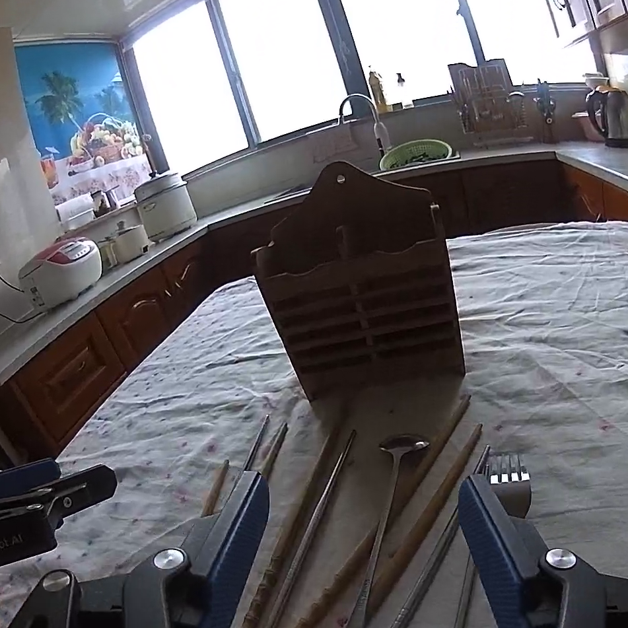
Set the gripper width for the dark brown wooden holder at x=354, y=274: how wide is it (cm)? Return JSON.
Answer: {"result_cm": 14.6}
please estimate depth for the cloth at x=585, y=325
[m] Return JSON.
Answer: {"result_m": 0.343}
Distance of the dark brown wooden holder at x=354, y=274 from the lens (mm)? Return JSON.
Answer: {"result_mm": 296}
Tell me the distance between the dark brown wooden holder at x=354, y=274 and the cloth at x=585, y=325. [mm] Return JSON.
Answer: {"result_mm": 224}
